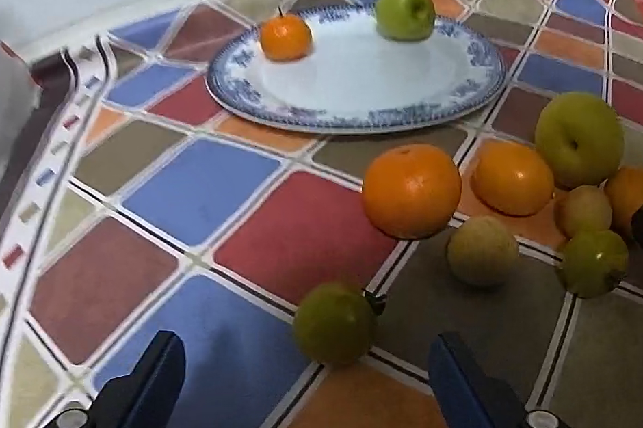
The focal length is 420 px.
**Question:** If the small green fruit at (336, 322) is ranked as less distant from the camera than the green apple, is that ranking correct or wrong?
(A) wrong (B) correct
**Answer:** B

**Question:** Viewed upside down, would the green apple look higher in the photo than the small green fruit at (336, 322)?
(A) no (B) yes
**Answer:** A

